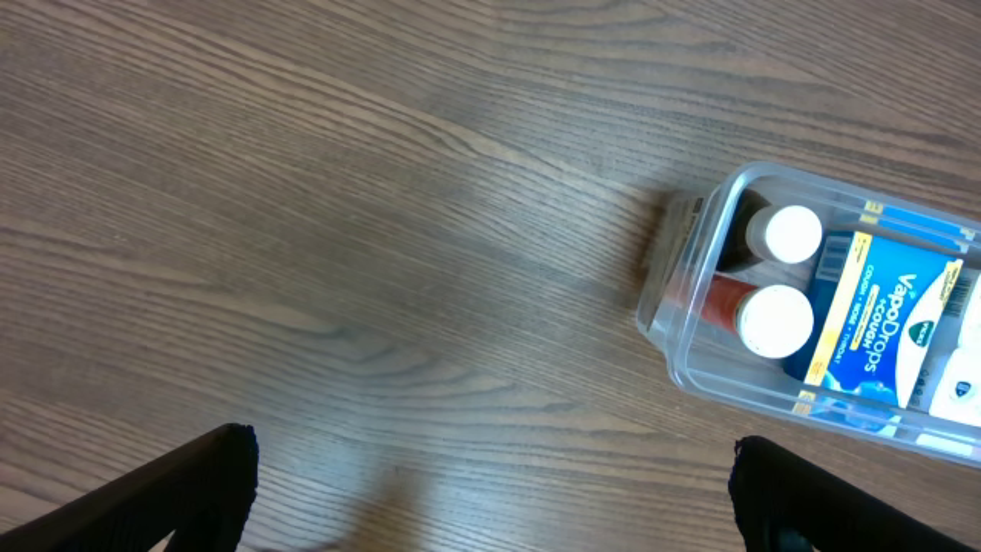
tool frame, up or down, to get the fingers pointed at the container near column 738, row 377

down

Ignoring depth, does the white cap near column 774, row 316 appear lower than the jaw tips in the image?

no

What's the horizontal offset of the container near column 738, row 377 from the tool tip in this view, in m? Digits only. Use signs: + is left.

-0.151

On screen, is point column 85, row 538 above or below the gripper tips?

below

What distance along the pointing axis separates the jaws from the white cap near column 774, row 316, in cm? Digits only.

12.6

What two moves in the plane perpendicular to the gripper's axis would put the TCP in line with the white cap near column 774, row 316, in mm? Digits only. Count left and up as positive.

-130, -44

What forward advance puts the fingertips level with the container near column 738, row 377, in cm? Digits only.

17.7

